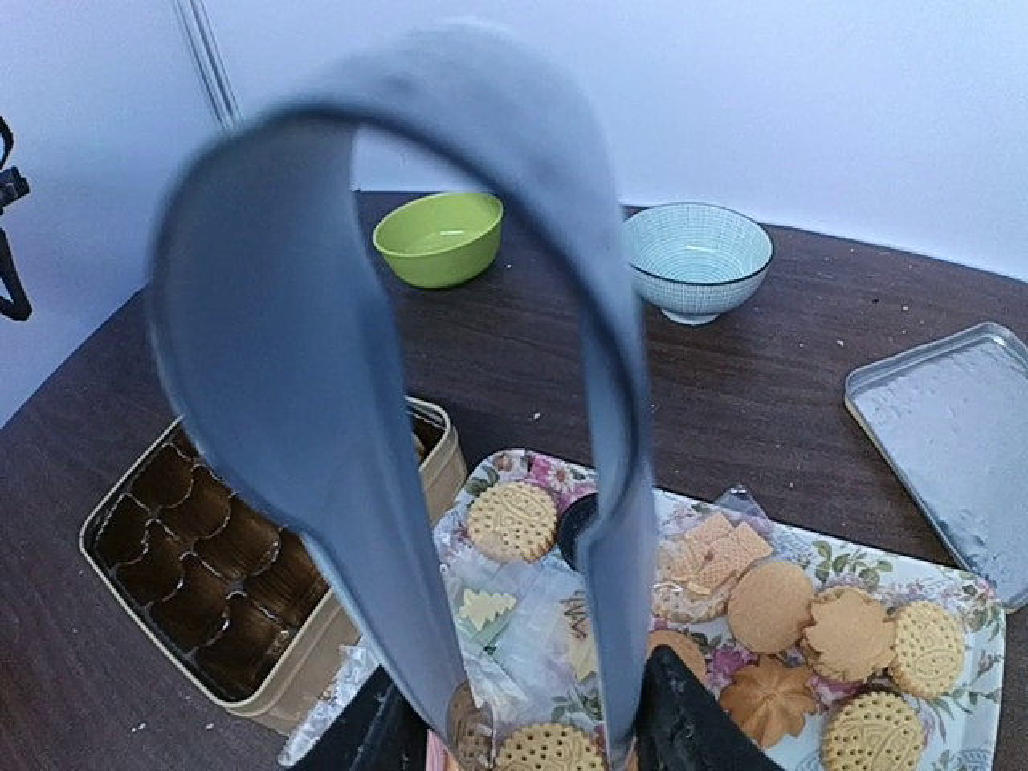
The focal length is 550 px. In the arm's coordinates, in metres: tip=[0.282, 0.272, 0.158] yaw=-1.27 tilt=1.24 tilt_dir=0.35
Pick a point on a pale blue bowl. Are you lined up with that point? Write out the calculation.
Pale blue bowl: pixel (697, 256)
Where the gripper would land if it went straight down: (585, 761)
Offset right in the image: about 0.116 m
Offset up in the image: about 0.326 m
Image right, in the arm's axes = (cos(yaw), sin(yaw)) = (cos(-1.27), sin(-1.27)) = (0.296, -0.955)
Image up, in the arm's axes = (-sin(yaw), cos(yaw)) = (0.955, 0.296)
Move = offset right * image right + offset up * image up = 0.116 * (0.296, -0.955) + 0.326 * (0.955, 0.296) = (0.346, -0.014) m
New position = tip + move = (0.282, 0.272) + (0.346, -0.014) = (0.628, 0.258) m
Distance to move = sqrt(0.346^2 + (-0.014)^2) = 0.346 m
Lined up (within 0.02 m)? 0.346 >= 0.02, so no
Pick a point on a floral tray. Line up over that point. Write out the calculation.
Floral tray: pixel (837, 558)
Where the gripper would land if it went straight down: (585, 761)
Offset right in the image: about 0.131 m
Offset up in the image: about 0.077 m
Image right, in the arm's axes = (cos(yaw), sin(yaw)) = (cos(-1.27), sin(-1.27)) = (0.296, -0.955)
Image up, in the arm's axes = (-sin(yaw), cos(yaw)) = (0.955, 0.296)
Move = offset right * image right + offset up * image up = 0.131 * (0.296, -0.955) + 0.077 * (0.955, 0.296) = (0.112, -0.102) m
New position = tip + move = (0.282, 0.272) + (0.112, -0.102) = (0.394, 0.170) m
Distance to move = sqrt(0.112^2 + (-0.102)^2) = 0.151 m
Lined up to begin with (within 0.02 m)? 0.151 >= 0.02, so no
